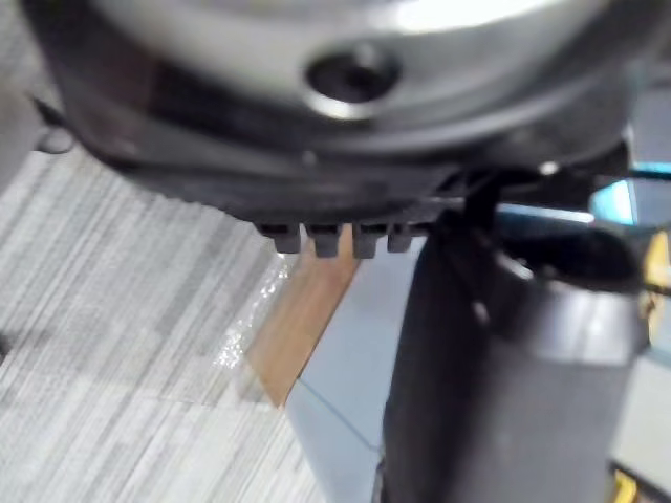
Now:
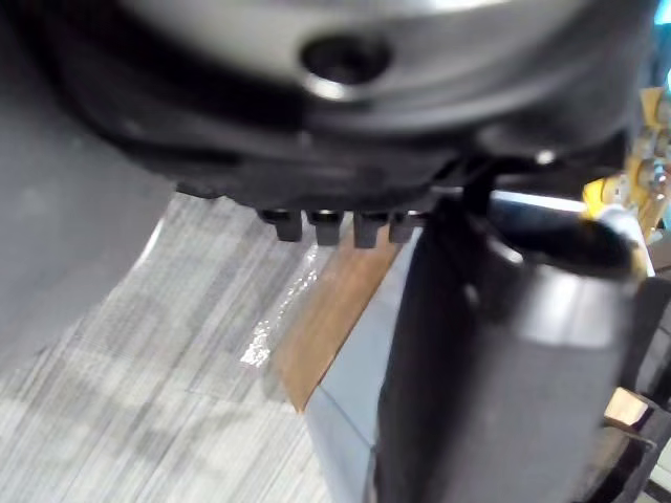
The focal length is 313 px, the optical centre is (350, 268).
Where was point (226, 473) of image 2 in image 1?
[202, 479]
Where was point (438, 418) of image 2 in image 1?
on the gripper
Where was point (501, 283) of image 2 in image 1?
on the gripper
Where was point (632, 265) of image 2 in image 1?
on the gripper
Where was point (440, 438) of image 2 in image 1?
on the gripper
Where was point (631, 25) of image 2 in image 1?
on the gripper
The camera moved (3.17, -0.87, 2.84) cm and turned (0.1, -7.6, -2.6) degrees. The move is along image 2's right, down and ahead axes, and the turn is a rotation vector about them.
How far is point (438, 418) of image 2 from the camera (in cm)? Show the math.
In image 1: it moves with the camera, so can't triangulate
Depth: about 5.8 cm
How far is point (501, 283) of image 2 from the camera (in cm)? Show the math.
In image 1: it moves with the camera, so can't triangulate
Depth: about 4.7 cm
